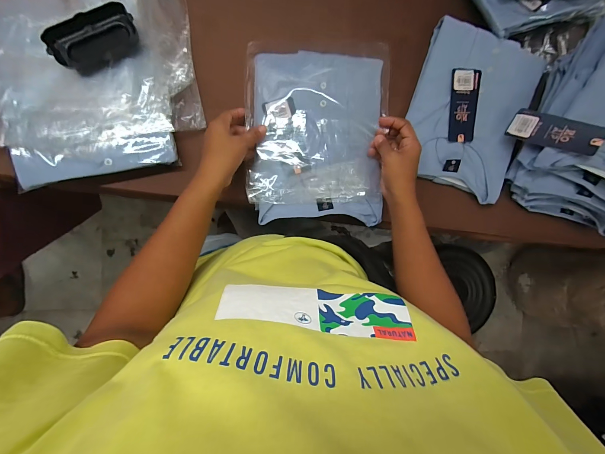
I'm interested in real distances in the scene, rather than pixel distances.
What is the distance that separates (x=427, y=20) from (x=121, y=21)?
0.493m

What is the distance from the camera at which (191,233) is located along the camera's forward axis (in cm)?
33.9

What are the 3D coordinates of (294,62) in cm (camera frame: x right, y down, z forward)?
(-1.2, -26.3, 43.8)

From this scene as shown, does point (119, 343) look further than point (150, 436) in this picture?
Yes

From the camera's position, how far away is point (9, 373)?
16.8 cm

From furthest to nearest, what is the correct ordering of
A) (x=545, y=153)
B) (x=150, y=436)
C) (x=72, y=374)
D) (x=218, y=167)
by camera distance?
(x=545, y=153) → (x=218, y=167) → (x=72, y=374) → (x=150, y=436)

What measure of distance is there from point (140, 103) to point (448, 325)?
0.525 m

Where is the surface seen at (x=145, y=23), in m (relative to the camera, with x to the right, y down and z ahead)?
(-0.226, -0.292, 0.395)

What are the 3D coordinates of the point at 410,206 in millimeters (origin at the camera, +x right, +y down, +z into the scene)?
(159, -30, 405)

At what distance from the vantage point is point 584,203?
496 millimetres

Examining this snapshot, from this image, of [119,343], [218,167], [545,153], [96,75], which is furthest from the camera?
[545,153]

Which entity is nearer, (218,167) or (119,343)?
(119,343)

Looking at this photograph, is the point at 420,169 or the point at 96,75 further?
the point at 420,169

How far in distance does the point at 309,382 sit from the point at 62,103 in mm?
478

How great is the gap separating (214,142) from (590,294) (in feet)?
4.930

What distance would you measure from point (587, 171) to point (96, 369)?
27.61 inches

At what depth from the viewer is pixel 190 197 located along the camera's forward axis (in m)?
0.336

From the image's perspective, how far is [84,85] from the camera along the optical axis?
39.2 centimetres

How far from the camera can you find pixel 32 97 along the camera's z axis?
37.9cm

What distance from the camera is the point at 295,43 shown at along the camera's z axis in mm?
452

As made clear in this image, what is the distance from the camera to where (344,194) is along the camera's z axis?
0.454m

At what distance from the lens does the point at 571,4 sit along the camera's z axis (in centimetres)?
48.9

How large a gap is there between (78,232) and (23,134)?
106.5 centimetres
